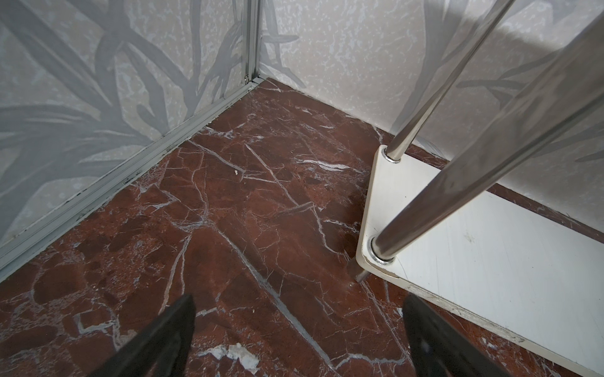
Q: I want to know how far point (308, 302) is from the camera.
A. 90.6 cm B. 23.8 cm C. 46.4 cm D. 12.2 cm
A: B
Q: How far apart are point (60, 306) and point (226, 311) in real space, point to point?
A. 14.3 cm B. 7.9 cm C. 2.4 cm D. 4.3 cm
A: A
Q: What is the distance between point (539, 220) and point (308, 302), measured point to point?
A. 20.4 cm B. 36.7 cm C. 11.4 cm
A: B
